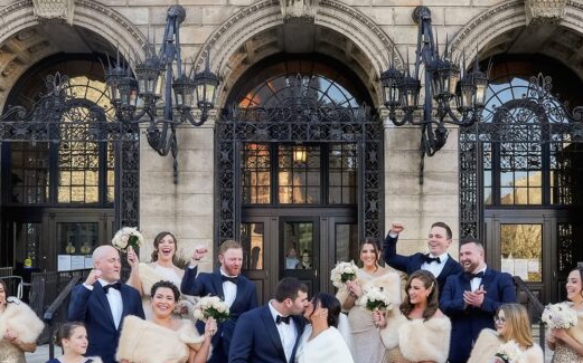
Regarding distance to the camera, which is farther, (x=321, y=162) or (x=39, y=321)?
(x=321, y=162)

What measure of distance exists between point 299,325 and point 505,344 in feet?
5.44

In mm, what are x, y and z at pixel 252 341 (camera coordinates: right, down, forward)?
(-315, 1287, 7630)

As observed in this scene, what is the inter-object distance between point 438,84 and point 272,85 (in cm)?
478

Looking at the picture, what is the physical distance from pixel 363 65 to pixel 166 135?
411 cm

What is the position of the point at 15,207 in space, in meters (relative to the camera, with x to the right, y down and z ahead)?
(-5.43, 0.50, 18.59)

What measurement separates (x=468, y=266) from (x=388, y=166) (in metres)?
7.93

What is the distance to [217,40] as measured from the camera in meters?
17.0

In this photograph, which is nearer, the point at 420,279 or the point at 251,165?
the point at 420,279

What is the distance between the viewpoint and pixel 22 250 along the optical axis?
18.7 metres

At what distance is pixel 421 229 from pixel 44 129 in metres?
7.22

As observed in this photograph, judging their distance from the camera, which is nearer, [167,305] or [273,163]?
[167,305]

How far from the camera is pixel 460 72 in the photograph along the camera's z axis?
16.3 m

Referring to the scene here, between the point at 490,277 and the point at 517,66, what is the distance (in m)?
10.7

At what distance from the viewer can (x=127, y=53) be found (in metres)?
17.0

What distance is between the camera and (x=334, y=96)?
748 inches

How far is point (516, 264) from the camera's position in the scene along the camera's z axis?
18.6m

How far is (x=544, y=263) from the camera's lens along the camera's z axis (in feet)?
60.6

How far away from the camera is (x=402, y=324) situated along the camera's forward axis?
27.2 feet

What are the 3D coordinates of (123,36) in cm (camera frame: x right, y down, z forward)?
(-305, -264, 1708)

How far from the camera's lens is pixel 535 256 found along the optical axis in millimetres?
18549
